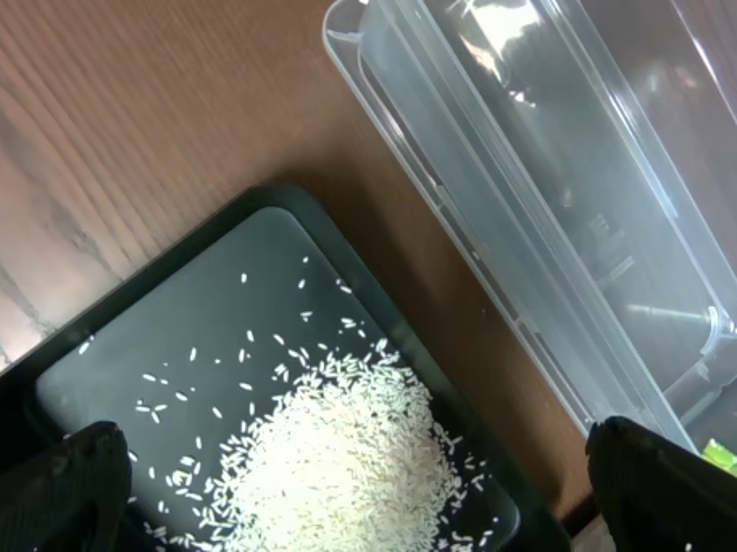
Question: If we only count the gripper's forward direction, how far is the black tray at pixel column 37, row 404 from the fingertips?
(A) 131 millimeters
(B) 219 millimeters
Answer: A

